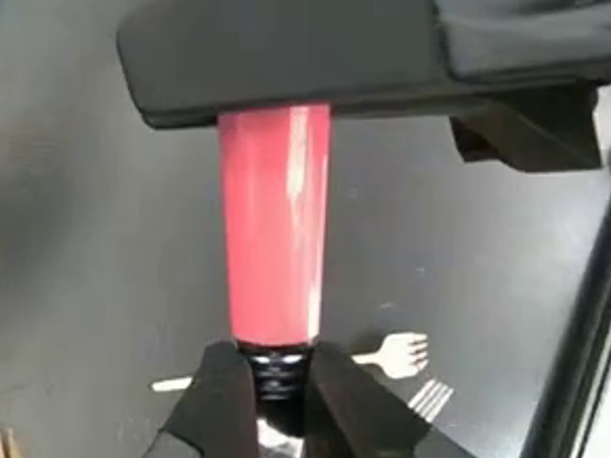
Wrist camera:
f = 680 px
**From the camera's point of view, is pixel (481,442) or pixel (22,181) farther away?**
pixel (481,442)

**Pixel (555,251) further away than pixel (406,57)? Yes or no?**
Yes.

